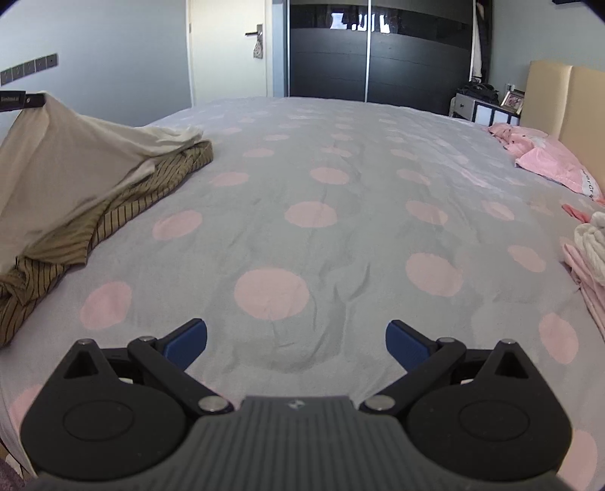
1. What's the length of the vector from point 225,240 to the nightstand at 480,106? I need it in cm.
176.6 cm
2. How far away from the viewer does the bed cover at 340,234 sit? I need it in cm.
34.9 cm
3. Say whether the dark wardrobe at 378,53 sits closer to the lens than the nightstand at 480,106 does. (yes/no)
no
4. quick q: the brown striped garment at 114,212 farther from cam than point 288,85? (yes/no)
no
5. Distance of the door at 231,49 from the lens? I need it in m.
2.023 m
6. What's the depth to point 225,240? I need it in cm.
33.6 cm
